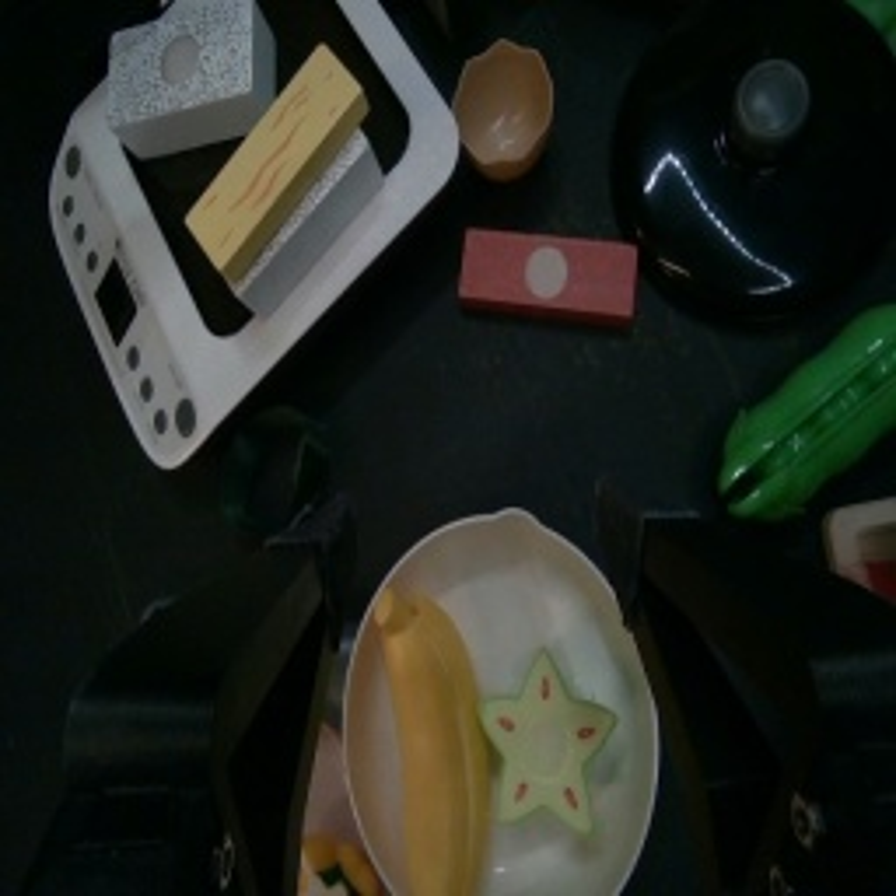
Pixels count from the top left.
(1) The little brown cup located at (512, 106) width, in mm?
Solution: 42 mm
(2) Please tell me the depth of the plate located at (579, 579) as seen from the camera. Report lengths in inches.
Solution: 8.3 in
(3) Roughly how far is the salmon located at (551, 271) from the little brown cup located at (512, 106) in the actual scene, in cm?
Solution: 6.0 cm
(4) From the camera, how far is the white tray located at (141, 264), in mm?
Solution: 255 mm
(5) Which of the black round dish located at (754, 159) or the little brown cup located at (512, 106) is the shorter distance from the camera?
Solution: the black round dish
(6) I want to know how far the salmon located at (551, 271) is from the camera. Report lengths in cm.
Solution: 23.8 cm
